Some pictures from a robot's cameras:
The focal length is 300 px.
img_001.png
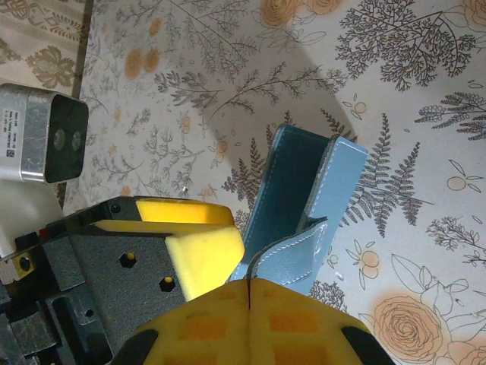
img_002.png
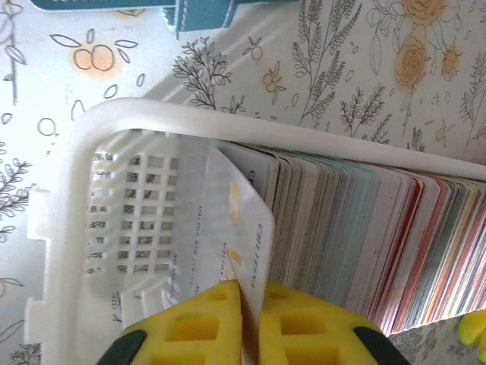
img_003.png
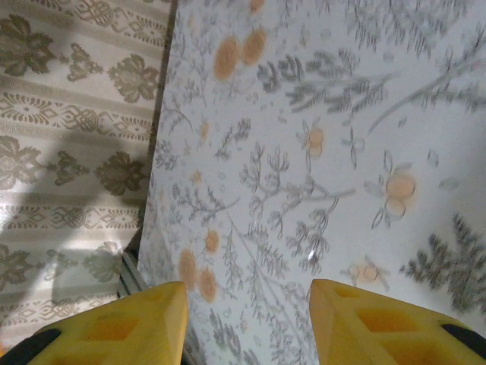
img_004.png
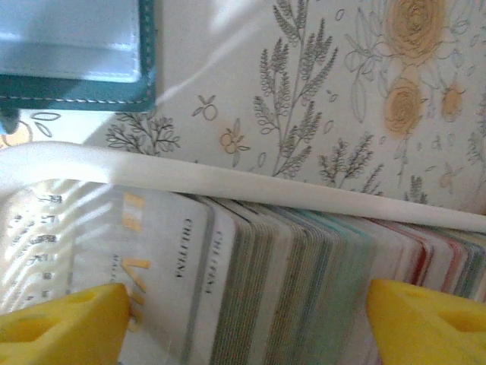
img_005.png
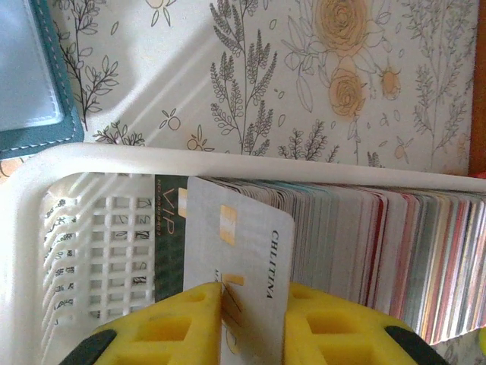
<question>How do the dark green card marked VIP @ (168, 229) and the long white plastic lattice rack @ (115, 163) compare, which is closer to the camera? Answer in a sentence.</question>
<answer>In the depth comparison of the dark green card marked VIP @ (168, 229) and the long white plastic lattice rack @ (115, 163), the closer one is the long white plastic lattice rack.</answer>
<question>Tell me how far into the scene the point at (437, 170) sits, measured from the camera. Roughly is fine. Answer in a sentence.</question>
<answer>From where the picture was taken, the point at (437, 170) is about 23 cm away.</answer>
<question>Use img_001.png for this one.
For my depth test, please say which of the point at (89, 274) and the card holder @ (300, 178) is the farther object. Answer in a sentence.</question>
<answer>Between the point at (89, 274) and the card holder @ (300, 178), the one lying at greater depth is the card holder @ (300, 178).</answer>
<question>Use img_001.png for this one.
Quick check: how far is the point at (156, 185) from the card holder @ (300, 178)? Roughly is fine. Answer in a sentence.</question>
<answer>The segment joining the point at (156, 185) and the card holder @ (300, 178) has a length of 22 cm.</answer>
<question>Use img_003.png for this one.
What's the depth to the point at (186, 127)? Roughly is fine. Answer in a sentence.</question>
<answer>From where the picture was taken, the point at (186, 127) is about 32 cm away.</answer>
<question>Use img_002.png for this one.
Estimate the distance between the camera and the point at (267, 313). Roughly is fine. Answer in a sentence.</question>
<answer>The point at (267, 313) sits 7 cm from the camera.</answer>
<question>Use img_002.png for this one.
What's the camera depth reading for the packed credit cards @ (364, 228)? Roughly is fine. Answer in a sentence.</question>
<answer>Measured from the camera, the packed credit cards @ (364, 228) are 11 cm away.</answer>
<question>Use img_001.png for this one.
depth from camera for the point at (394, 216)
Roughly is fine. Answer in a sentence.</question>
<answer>From the lens, the point at (394, 216) is about 18 cm away.</answer>
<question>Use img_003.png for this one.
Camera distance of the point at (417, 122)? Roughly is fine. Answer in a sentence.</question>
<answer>The point at (417, 122) lies at roughly 13 cm from the camera.</answer>
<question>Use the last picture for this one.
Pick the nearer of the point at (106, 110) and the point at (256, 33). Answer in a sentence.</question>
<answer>Out of the point at (106, 110) and the point at (256, 33), closest to the camera is the point at (106, 110).</answer>
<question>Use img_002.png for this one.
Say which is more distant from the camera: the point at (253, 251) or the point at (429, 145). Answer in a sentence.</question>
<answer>Comparing how far the point at (253, 251) and the point at (429, 145) are from the camera, the farther is the point at (429, 145).</answer>
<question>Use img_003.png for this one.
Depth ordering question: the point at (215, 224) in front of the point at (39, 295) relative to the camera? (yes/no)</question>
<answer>Yes.</answer>
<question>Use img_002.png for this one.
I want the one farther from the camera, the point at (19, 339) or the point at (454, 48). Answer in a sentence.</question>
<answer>Between the point at (19, 339) and the point at (454, 48), the one lying at greater depth is the point at (454, 48).</answer>
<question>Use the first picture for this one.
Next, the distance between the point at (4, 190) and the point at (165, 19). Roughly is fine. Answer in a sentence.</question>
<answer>The Euclidean distance from the point at (4, 190) to the point at (165, 19) measures 27 cm.</answer>
